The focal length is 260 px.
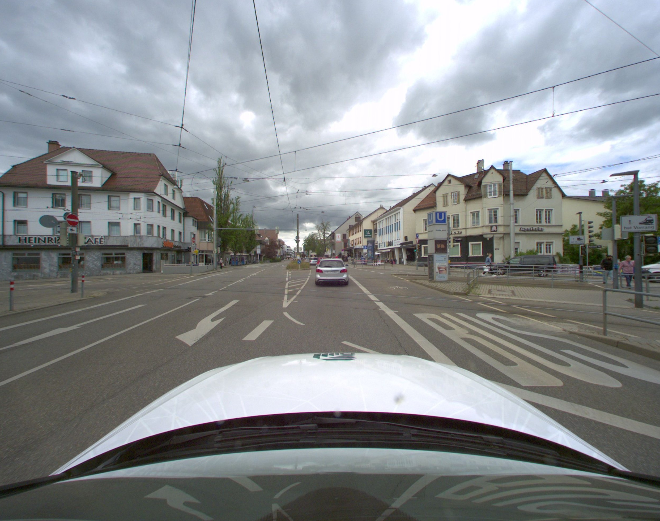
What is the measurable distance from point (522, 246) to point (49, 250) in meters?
53.3

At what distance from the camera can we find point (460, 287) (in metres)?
11.8

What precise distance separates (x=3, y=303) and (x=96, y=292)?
13.3 ft

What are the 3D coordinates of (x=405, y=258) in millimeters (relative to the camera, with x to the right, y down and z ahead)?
(13164, -390, 45050)

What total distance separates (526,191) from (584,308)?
29.7 m

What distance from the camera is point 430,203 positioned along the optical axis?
37.2 metres

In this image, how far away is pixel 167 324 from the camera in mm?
6272

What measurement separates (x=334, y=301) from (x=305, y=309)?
1.74 meters

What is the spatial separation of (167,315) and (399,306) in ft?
22.7

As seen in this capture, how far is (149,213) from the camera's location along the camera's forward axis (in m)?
30.2

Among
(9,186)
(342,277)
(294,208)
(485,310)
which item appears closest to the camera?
(485,310)

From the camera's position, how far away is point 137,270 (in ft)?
97.6

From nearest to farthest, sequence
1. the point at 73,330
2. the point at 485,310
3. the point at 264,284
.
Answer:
the point at 73,330
the point at 485,310
the point at 264,284

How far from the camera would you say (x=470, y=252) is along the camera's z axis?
108 ft

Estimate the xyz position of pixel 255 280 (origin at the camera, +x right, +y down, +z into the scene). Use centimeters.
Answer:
(-521, 140, 1813)

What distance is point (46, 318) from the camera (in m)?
7.55

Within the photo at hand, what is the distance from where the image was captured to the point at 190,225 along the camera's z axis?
4187 centimetres

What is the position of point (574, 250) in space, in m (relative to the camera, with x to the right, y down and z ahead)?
(34.97, -1.45, 36.76)

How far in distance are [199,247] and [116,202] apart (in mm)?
20326

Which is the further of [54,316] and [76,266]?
[76,266]

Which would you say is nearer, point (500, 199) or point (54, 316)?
point (54, 316)

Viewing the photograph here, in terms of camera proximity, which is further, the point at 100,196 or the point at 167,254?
the point at 167,254

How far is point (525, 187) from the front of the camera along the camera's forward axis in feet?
102
